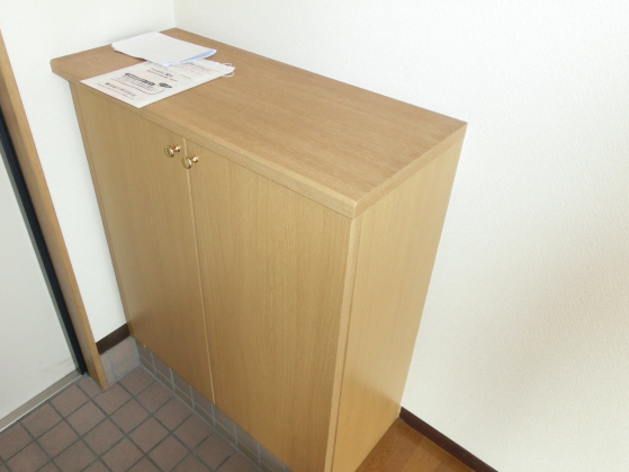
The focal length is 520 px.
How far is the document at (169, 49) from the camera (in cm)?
129.0
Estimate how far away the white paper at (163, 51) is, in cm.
129.0
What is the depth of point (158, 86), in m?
1.153
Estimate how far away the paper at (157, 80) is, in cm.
115.7
